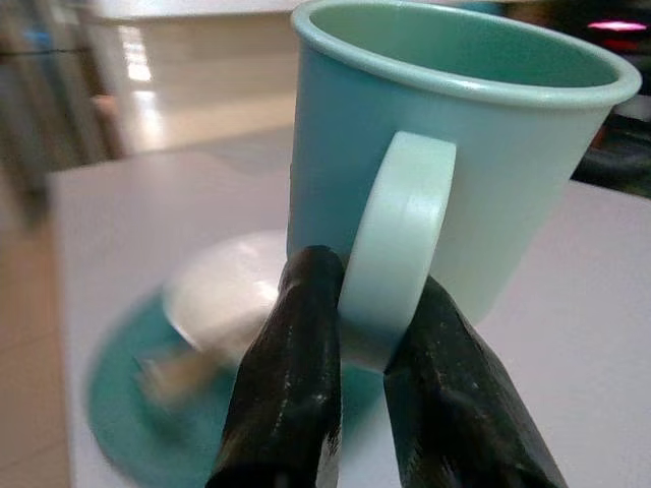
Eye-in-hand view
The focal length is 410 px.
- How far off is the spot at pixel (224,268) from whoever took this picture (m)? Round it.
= 0.33
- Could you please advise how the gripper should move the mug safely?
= Please keep a firm hold on its handle and move it slowly and upright, in case there is liquid inside.
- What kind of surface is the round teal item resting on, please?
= A plain, pale tabletop.
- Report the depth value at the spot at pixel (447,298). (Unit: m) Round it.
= 0.07
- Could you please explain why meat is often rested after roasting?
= Resting lets the juices settle back through the meat, so less is lost when it is carved.
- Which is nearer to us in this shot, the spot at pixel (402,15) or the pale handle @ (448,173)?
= pale handle @ (448,173)
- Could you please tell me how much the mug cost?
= Sorry, I can't tell.
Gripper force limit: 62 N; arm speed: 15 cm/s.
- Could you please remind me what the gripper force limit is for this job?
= It is 62 N.
